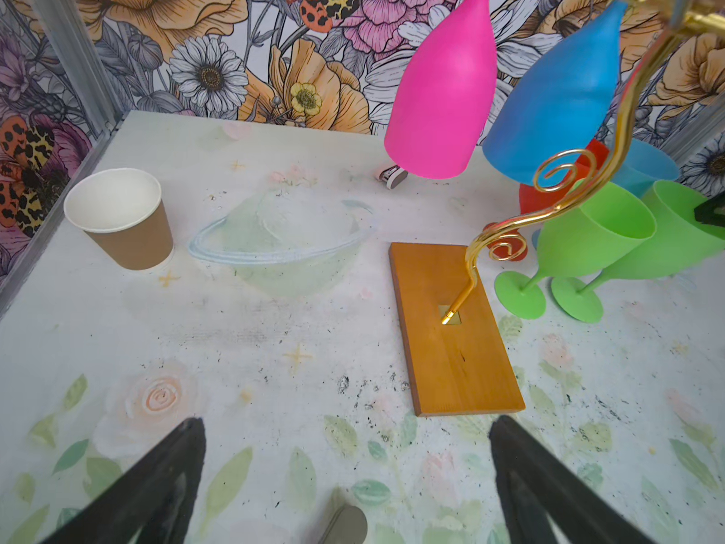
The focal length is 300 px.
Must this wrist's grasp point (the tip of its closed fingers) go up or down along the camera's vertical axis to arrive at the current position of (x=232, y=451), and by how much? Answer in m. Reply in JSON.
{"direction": "down", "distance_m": 0.110}

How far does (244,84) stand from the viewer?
53.6 centimetres

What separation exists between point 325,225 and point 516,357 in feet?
1.009

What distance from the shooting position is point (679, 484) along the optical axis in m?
0.353

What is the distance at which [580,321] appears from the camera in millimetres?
449

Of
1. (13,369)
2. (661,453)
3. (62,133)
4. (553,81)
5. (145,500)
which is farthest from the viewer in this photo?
(62,133)

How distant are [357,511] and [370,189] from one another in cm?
41.1

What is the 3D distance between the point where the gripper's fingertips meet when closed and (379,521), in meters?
0.249

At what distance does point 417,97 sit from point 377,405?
281 millimetres

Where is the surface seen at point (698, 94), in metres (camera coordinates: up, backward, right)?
(0.337, -0.641, 0.680)

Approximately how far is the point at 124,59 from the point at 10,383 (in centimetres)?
48.3

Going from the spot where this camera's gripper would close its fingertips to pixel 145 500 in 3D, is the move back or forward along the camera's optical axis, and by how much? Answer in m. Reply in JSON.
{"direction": "back", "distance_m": 0.031}

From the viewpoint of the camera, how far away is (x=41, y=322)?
314 millimetres

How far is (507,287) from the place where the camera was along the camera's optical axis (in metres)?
0.455

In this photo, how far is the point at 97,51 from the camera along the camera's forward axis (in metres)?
0.471

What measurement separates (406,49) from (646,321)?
548 millimetres

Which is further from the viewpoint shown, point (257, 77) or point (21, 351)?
point (257, 77)

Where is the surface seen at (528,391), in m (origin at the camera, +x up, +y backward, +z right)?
(-0.132, -0.377, 0.196)

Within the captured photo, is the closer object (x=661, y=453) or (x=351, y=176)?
(x=661, y=453)

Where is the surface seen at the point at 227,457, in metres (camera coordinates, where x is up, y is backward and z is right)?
(-0.162, -0.286, -0.127)

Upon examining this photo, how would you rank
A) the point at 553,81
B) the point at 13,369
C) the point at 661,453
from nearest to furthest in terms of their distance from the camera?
1. the point at 553,81
2. the point at 13,369
3. the point at 661,453

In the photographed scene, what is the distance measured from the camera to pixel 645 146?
0.410 meters

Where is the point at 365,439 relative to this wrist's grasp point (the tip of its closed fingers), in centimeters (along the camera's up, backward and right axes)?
(-11.1, -22.1, 0.8)

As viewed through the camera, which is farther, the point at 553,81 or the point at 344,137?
the point at 344,137

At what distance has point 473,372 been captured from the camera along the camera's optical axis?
0.354 meters

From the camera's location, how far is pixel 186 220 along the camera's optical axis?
419mm

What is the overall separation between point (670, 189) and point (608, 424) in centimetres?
26.1
